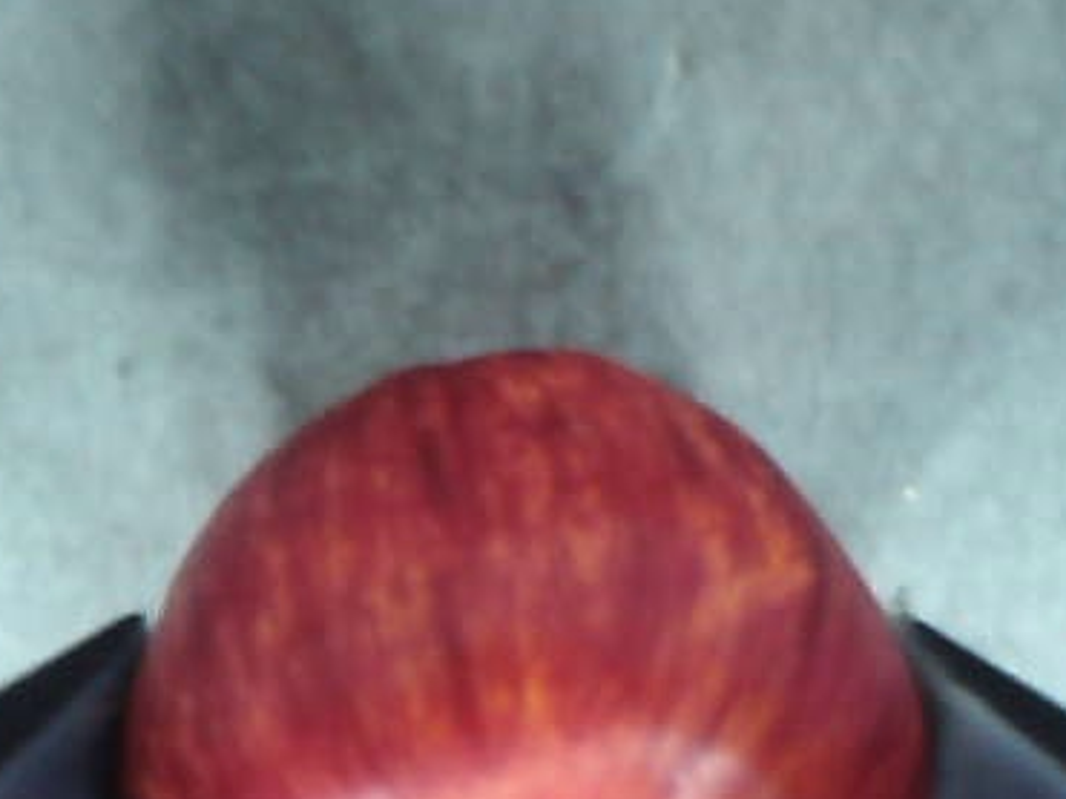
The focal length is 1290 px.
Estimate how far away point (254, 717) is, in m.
0.094
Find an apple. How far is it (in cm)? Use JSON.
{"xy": [524, 688], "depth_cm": 9.1}
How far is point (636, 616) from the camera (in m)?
0.093
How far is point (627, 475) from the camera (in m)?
0.100
